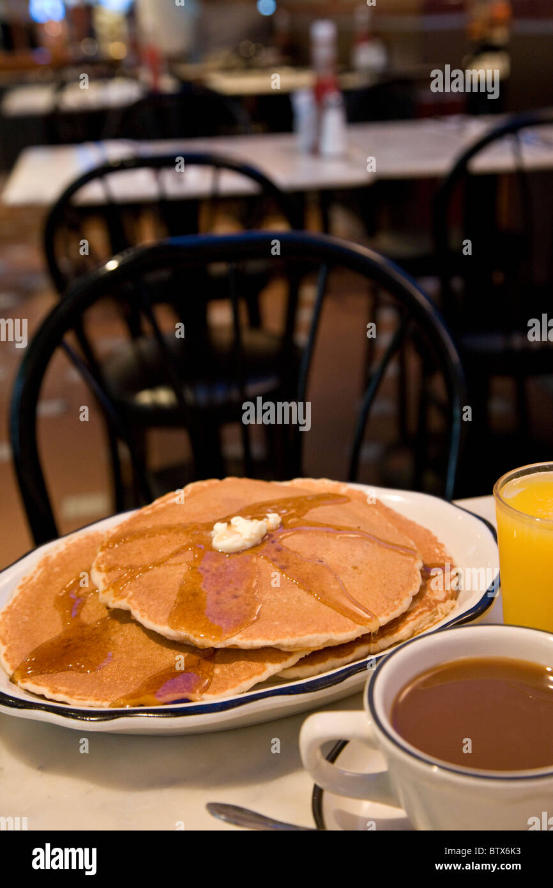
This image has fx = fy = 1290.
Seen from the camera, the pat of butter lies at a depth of 69 centimeters.
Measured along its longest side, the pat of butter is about 4 centimeters.
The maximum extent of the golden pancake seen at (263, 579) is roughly 17 centimeters.
